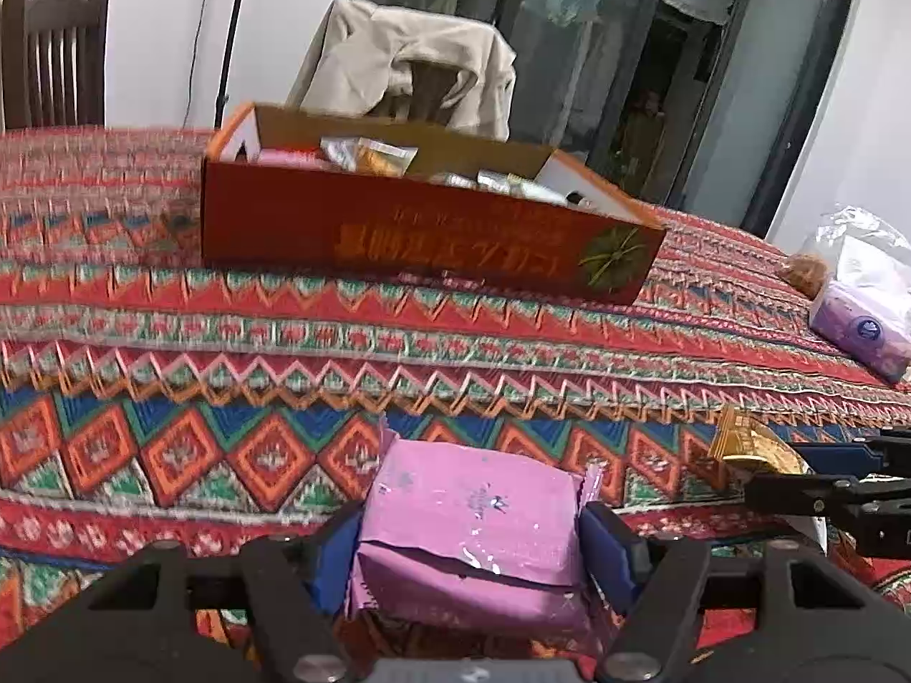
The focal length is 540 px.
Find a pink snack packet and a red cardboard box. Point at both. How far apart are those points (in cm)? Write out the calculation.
Pink snack packet: pixel (468, 542), depth ≈ 12.9 cm
Red cardboard box: pixel (276, 219), depth ≈ 29.2 cm
Offset in the image plane ≈ 17.9 cm
Depth offset = 29.2 - 12.9 = 16.3 cm
Straight-line distance = √(offset in the image plane² + depth offset²) = √(17.9² + 16.3²) = 24.2 cm
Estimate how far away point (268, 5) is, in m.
1.326
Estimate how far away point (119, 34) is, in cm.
83.6
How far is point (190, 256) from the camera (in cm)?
30.0
